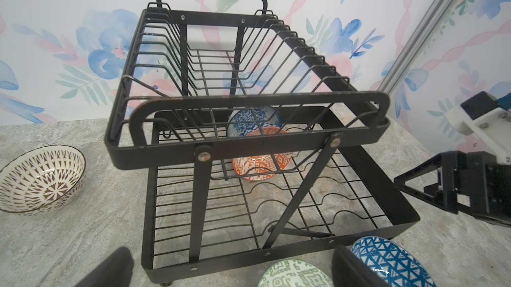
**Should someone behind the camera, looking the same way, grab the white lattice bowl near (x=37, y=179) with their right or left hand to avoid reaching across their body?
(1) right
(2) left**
2

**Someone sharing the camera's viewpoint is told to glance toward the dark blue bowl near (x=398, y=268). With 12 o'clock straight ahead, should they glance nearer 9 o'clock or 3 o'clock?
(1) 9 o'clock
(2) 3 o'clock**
2

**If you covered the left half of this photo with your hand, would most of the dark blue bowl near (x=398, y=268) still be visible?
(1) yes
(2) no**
1

